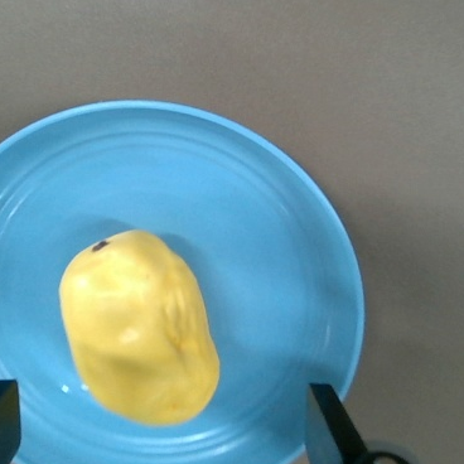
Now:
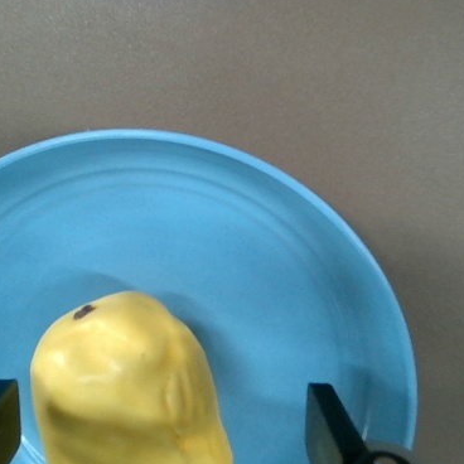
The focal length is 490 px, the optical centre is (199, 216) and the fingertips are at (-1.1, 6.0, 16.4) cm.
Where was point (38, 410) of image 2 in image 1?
[66, 320]
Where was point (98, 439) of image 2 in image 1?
[114, 342]
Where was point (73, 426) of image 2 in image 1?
[94, 332]
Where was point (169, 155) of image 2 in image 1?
[168, 121]
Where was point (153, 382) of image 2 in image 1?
[156, 298]
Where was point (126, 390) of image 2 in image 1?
[135, 303]
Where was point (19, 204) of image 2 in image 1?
[44, 163]
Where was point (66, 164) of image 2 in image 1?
[82, 129]
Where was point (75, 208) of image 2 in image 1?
[90, 165]
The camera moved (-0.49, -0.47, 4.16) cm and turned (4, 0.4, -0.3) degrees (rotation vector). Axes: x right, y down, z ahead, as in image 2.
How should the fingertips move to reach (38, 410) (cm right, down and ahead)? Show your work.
In image 1: (66, 320)
Lens distortion: small
Without the rotation = (66, 320) rotated by (-4, -0.4, 0.3) degrees = (59, 356)
Parallax in y = 356 − 410 = -54 px
Pixels from centre = 356 − 216 = 140 px
Depth = (focal length × move down − pixels from centre × move ahead) ÷ parallax = (490 × (-0.47) − 140 × 4.16) ÷ (-54) = (-230.3 − 582.4) ÷ (-54) = -812.7 ÷ (-54) = 15.1 cm
Right of the camera = (x − centre x) × depth ÷ focal length = (38 − 199) × 15.1 ÷ 490 = -5.0 cm
Down from the camera = (y − centre y) × depth ÷ focal length = (410 − 216) × 15.1 ÷ 490 = 6.0 cm
From the fingertips = (right, down, depth) − fingertips = (-5.0, 6.0, 15.1) − (-1.1, 6.0, 16.4) = (-3.9, 0.0, -1.3) cm
Would the fingertips close on that exact spot? maybe
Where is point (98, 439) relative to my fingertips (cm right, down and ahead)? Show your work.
In image 1: (114, 342)
Lens distortion: small
Without the rotation = (114, 342) rotated by (-4, -0.4, 0.3) degrees = (108, 379)
Parallax in y = 379 − 439 = -60 px
Pixels from centre = 379 − 216 = 163 px
Depth = (focal length × move down − pixels from centre × move ahead) ÷ parallax = (490 × (-0.47) − 163 × 4.16) ÷ (-60) = (-230.3 − 678.08) ÷ (-60) = -908.38 ÷ (-60) = 15.1 cm
Right of the camera = (x − centre x) × depth ÷ focal length = (98 − 199) × 15.1 ÷ 490 = -3.1 cm
Down from the camera = (y − centre y) × depth ÷ focal length = (439 − 216) × 15.1 ÷ 490 = 6.9 cm
From the fingertips = (right, down, depth) − fingertips = (-3.1, 6.9, 15.1) − (-1.1, 6.0, 16.4) = (-2.0, 0.9, -1.3) cm
Would the fingertips close on that exact spot? maybe
